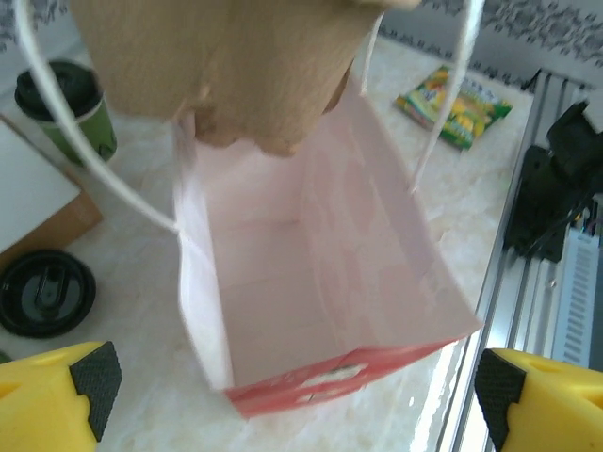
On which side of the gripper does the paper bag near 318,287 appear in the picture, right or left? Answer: right
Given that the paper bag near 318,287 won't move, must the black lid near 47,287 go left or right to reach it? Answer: right
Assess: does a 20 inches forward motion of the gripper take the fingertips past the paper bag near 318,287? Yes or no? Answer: yes
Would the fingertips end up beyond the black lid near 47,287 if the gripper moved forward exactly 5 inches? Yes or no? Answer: no
